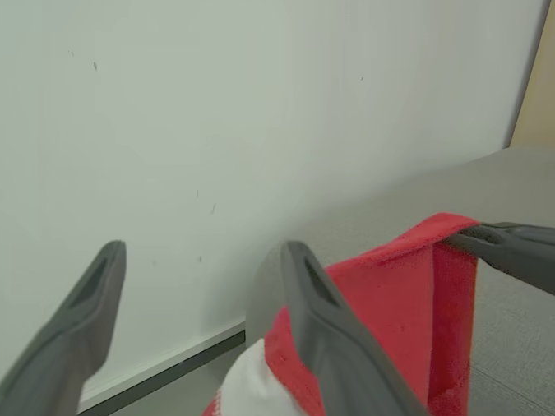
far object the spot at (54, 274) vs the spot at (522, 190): the spot at (522, 190)
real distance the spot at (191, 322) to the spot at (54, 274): 12.1 in
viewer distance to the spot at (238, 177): 28.8 in
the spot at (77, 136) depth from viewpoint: 19.8 in
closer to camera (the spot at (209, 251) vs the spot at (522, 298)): the spot at (522, 298)
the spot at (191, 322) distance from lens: 30.0 in
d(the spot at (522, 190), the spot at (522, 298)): 16.7 in
